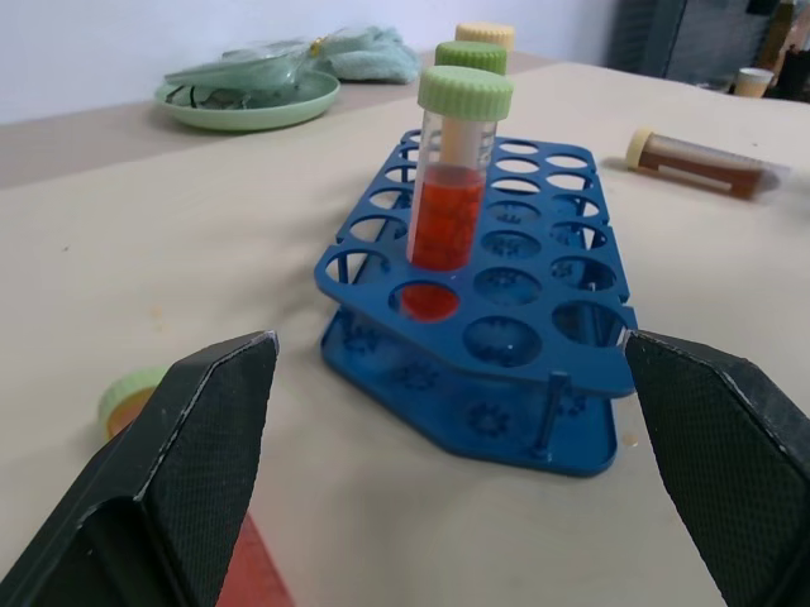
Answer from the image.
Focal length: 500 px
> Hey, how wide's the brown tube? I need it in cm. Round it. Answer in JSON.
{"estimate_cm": 3}
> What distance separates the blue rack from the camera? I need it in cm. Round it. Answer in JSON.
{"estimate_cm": 16}
